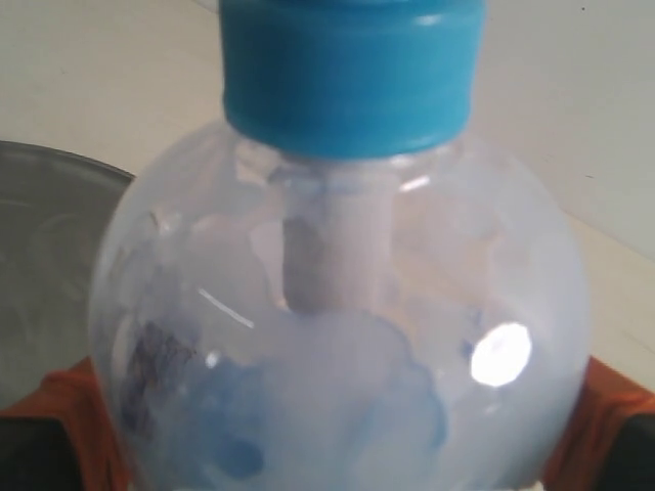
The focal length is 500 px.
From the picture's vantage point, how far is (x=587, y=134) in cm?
47.4

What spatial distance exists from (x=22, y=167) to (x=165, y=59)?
0.213 metres

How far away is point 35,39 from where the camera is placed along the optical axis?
1.400ft

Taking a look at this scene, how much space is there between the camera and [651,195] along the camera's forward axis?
477 mm

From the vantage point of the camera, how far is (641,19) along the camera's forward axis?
1.349ft

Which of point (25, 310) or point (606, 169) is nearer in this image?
point (25, 310)

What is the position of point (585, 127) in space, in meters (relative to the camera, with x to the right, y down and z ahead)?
(0.241, -0.091, 0.472)

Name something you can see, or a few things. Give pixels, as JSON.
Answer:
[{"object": "clear shell", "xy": [338, 308]}]

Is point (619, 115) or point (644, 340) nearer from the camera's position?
point (644, 340)

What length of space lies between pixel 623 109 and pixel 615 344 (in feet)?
0.683

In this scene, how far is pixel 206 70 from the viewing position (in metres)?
0.488

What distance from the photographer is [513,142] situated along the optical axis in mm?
509

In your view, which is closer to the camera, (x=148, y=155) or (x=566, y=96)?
(x=148, y=155)

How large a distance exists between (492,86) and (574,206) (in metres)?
0.148

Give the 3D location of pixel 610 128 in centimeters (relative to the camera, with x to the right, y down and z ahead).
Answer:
(25.9, -8.9, 46.3)

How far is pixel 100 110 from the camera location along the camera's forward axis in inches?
15.27

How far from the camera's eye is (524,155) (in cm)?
51.1

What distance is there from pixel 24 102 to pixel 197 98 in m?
0.134
